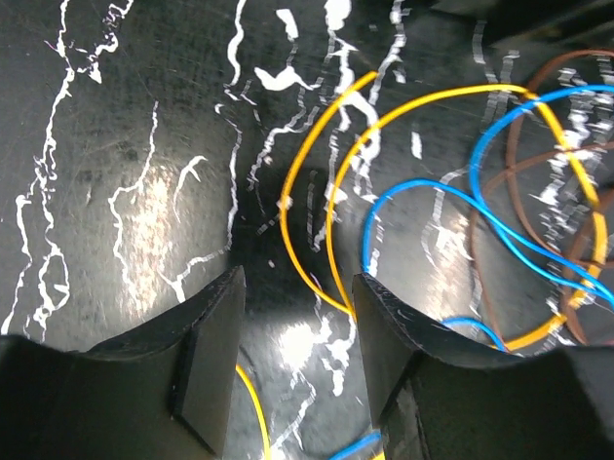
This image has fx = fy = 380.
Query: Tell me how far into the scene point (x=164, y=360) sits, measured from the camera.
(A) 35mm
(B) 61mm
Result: B
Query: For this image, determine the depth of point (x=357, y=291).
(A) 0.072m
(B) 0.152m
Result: B
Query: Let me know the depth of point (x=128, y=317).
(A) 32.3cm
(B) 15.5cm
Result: B
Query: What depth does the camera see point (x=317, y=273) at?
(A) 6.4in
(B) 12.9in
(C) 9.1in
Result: A
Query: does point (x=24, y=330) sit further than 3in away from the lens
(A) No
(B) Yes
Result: B
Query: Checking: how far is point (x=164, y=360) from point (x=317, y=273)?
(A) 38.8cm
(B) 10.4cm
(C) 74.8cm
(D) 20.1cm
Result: B
